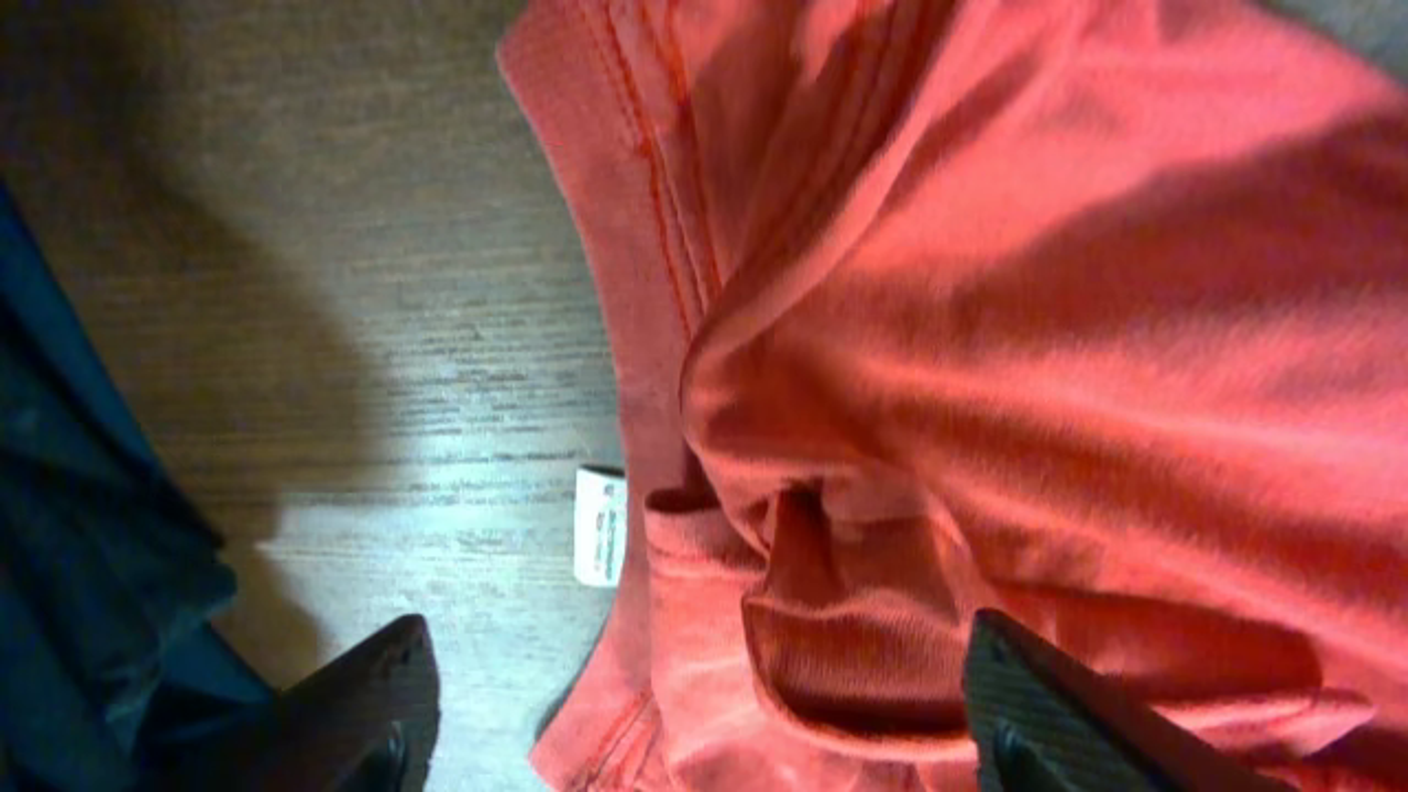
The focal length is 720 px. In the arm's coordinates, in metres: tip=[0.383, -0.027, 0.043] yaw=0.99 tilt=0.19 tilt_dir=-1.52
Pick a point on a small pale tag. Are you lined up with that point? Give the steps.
Small pale tag: pixel (599, 520)
Going straight down, the gripper lands at: (735, 475)
Gap right in the image ≈ -0.031 m
Gap up in the image ≈ -0.029 m
Image right, in the arm's axes = (cos(yaw), sin(yaw)) = (cos(0.99), sin(0.99)) = (0.549, 0.836)
Image up, in the arm's axes = (-sin(yaw), cos(yaw)) = (-0.836, 0.549)
Move = gap right * image right + gap up * image up = -0.031 * (0.549, 0.836) + (-0.029) * (-0.836, 0.549) = (0.007, -0.042) m
Target = tip + move = (0.383, -0.027) + (0.007, -0.042) = (0.390, -0.069) m
Length of the move = sqrt(0.007^2 + (-0.042)^2) = 0.043 m
Lined up (within 0.02 m)? 0.043 >= 0.02, so no
